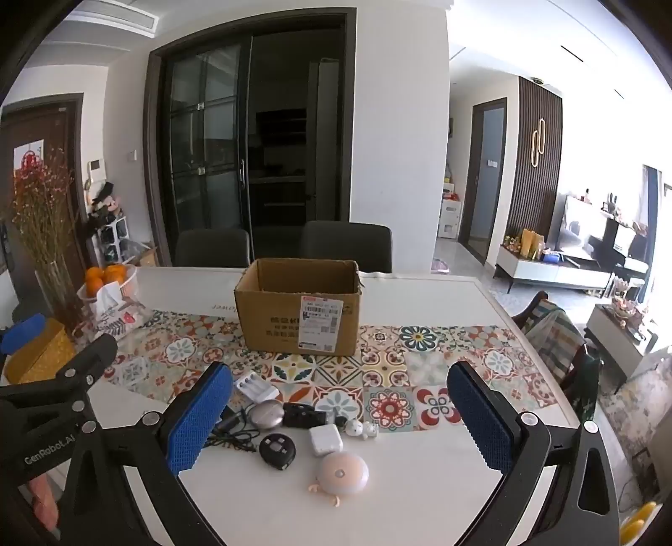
Set the gripper width for the open brown cardboard box at (298,311): how wide is it? I need it in cm.
about 23.8 cm
depth of the white table at (420,496)
I need it in cm.
about 27.0 cm
In terms of distance to the camera, which is greater: the pink dome-shaped light at (342,473) or the white battery charger at (255,389)?
the white battery charger
Which object has the greater depth, the open brown cardboard box at (298,311) or the silver oval case at (266,415)?
the open brown cardboard box
The white square plug at (326,439) — depth? I need it in cm.
about 33.7 cm
